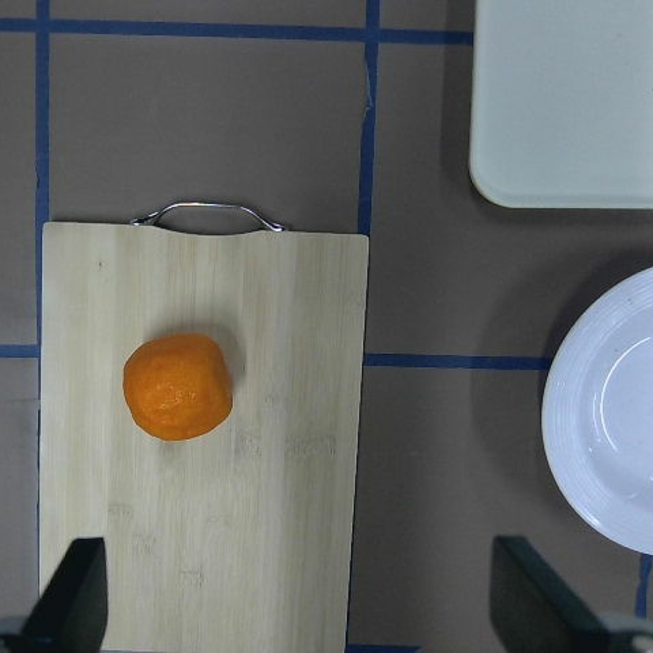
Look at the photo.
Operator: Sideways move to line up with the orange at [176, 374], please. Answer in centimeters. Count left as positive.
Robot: 5.8
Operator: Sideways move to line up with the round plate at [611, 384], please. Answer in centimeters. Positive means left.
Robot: -26.9
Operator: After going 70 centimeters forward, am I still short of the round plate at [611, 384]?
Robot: no
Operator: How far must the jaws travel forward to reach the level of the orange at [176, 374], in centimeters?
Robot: 25.7
